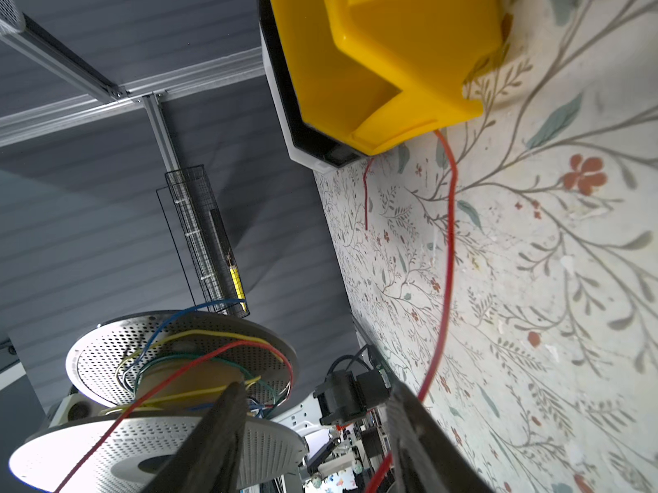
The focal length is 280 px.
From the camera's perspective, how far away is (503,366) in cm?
20.2

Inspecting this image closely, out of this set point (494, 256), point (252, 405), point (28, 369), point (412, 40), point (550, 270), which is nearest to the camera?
point (412, 40)

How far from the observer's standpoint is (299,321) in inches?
34.42

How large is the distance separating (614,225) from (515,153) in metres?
0.05

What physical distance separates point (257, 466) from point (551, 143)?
279 millimetres

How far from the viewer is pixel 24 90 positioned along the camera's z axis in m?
0.58

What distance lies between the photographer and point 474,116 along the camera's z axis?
0.397ft

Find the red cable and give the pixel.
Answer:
(450, 258)

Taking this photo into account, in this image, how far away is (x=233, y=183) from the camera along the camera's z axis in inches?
31.10

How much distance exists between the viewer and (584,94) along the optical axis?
0.10 metres

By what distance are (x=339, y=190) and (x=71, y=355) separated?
427mm

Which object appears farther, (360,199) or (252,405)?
(360,199)

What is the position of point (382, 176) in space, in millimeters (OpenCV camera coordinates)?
(58, -74, 309)

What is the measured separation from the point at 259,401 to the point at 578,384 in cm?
24.7

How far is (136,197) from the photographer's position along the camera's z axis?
74.8cm

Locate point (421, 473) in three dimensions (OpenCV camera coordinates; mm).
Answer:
(25, 58, 77)

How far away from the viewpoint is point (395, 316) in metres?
0.42

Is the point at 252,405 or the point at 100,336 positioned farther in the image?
the point at 252,405

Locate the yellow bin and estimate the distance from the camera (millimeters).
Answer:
(385, 64), 107 millimeters
